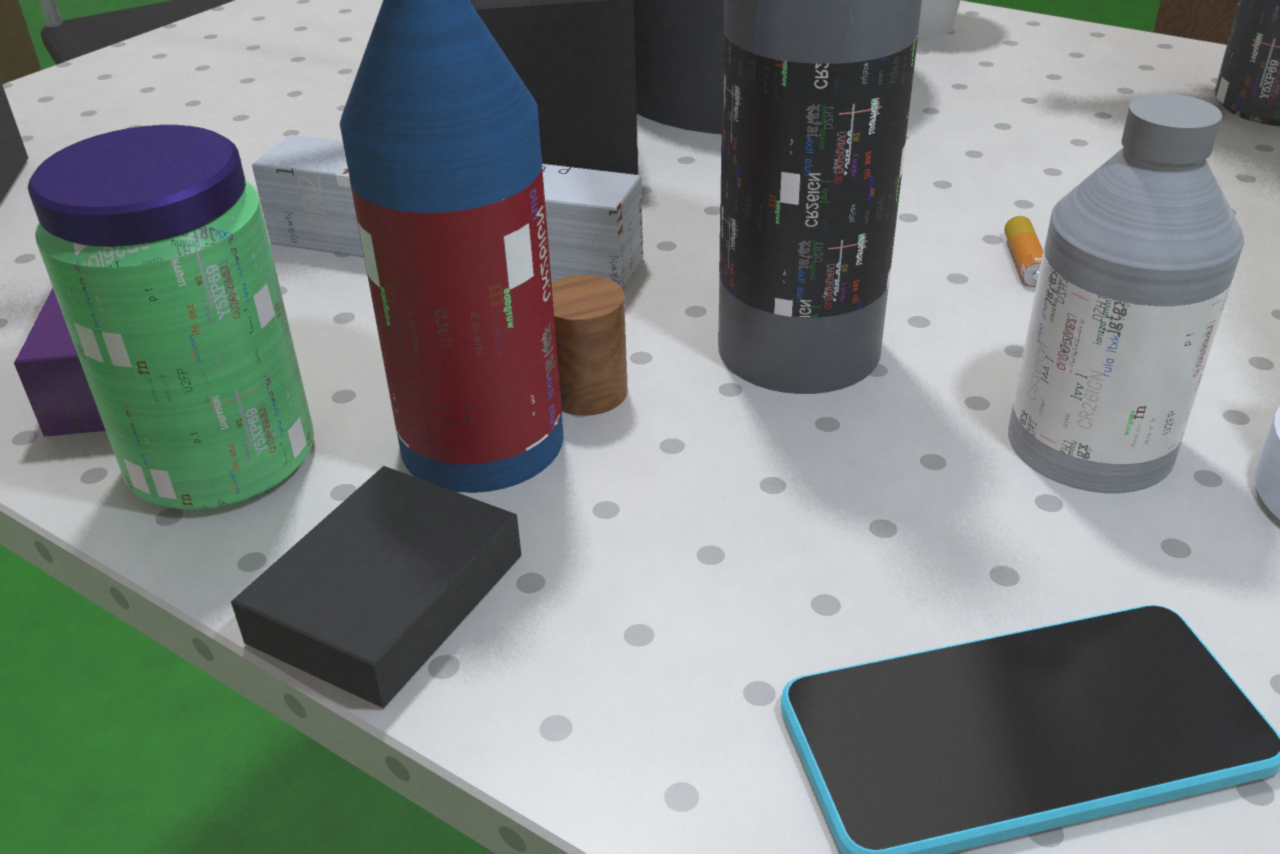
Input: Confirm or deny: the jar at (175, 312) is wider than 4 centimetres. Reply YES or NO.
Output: YES
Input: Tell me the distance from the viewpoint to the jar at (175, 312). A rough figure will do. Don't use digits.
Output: forty-two centimetres
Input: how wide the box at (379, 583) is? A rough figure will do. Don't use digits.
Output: nine centimetres
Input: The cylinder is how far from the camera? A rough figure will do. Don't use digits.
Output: fifty centimetres
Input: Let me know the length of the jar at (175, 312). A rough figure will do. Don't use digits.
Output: fifteen centimetres
